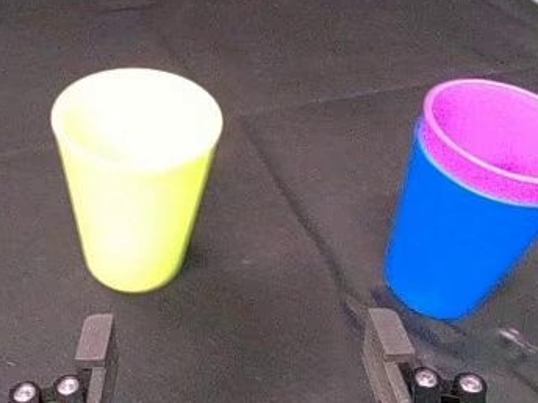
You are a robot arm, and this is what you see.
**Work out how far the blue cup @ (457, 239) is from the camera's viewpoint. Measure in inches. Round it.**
Roughly 9 in from the viewpoint.

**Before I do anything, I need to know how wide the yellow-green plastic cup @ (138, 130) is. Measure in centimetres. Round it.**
6 cm, roughly.

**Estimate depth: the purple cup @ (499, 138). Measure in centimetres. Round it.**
27 cm or so.

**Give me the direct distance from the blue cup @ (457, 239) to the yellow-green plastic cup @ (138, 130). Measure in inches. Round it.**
The distance is about 5 in.

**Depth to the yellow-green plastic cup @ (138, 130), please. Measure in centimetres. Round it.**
It's 27 cm away.

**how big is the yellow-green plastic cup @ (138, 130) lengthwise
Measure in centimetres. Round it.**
That's around 9 cm.

